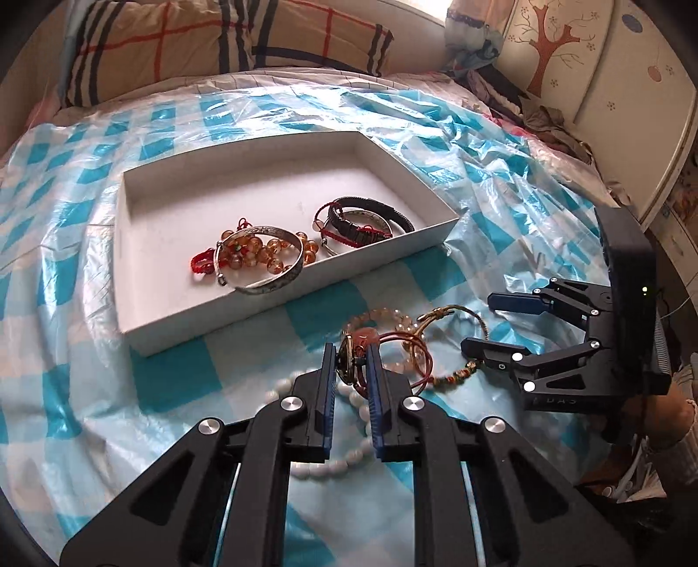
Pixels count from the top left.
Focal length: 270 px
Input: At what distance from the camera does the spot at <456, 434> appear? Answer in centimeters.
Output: 6.6
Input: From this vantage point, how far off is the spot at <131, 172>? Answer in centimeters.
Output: 18.1
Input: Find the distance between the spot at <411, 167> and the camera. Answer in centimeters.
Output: 31.2
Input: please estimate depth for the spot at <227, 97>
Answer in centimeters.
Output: 46.4
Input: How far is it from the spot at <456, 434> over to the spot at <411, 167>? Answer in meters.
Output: 0.316
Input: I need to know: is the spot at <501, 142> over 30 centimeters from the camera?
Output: yes
